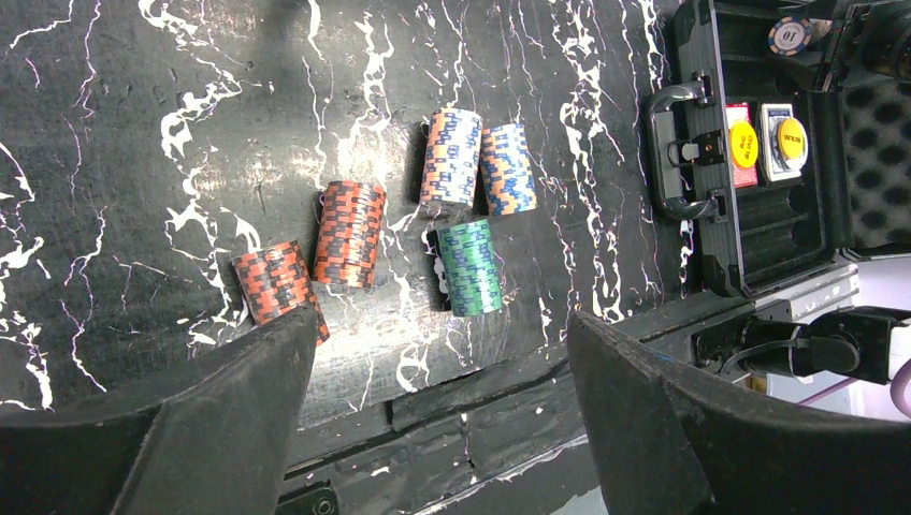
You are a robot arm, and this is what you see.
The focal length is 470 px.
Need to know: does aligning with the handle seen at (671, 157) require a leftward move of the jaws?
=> no
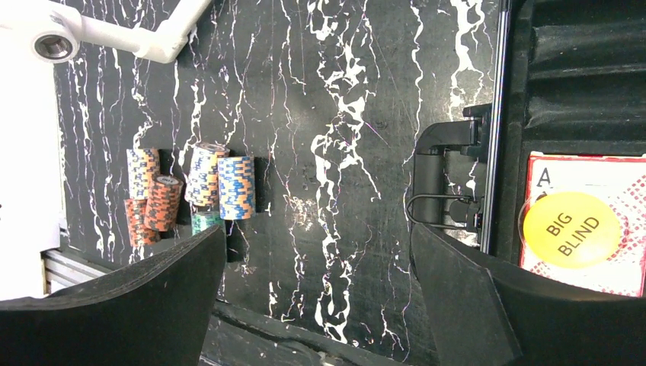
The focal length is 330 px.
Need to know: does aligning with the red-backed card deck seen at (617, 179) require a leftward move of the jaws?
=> no
